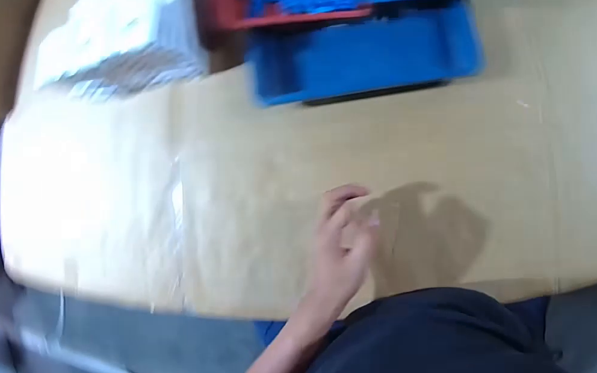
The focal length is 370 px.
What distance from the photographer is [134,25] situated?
0.466 m

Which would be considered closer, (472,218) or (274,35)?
(472,218)

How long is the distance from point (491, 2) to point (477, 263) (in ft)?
1.396

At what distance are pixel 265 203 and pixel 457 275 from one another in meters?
0.313

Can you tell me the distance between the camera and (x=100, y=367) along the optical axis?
1.424 metres

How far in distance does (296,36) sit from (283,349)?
0.465m

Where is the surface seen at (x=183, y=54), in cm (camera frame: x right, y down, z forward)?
(-18.6, -20.2, 54.1)

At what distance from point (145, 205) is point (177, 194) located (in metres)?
0.073

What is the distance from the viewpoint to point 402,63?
53.7 cm

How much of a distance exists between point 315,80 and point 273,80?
0.069m

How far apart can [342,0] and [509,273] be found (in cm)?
49.3

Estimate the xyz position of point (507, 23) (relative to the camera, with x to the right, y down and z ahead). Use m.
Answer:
(0.350, -0.266, 0.505)

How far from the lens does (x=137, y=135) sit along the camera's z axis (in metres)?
0.645

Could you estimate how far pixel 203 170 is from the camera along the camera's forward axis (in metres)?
0.609

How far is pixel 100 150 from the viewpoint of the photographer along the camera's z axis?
67.0 cm

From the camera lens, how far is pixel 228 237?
0.595 m

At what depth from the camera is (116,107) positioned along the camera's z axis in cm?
65.9

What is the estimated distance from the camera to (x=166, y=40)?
1.623ft

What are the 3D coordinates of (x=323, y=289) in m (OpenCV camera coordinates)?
(0.028, 0.127, 0.443)
